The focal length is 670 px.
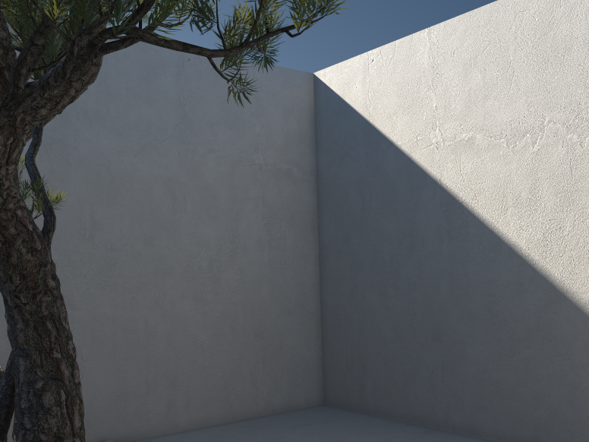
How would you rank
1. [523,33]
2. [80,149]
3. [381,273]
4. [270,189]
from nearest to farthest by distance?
[523,33] < [80,149] < [381,273] < [270,189]

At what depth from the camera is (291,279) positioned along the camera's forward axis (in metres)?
5.39

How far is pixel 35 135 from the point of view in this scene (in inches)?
65.7

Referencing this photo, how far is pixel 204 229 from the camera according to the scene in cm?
494

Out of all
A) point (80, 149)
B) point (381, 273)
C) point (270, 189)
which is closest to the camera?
point (80, 149)

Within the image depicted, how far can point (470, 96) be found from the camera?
4394mm

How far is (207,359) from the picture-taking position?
4863 millimetres

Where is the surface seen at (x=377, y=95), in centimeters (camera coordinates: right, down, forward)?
(62, -93, 507)

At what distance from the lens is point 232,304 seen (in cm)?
503

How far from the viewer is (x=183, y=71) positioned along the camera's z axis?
4.94m

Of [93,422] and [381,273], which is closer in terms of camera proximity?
[93,422]

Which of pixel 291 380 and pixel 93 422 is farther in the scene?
pixel 291 380

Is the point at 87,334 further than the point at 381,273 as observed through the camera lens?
No

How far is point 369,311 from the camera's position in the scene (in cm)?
508

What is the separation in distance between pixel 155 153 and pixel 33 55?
407 centimetres

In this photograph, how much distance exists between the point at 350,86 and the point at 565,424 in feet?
9.58

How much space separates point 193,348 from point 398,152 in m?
2.04

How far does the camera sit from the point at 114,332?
4.45 m

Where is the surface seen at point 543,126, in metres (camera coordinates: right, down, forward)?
(1.46, -0.55, 3.97)

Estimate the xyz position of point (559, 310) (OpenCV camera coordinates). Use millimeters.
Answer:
(1530, 520, 3842)

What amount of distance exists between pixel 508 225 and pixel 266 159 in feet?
6.60

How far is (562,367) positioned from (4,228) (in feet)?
11.0

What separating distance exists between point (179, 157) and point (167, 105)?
0.37 m
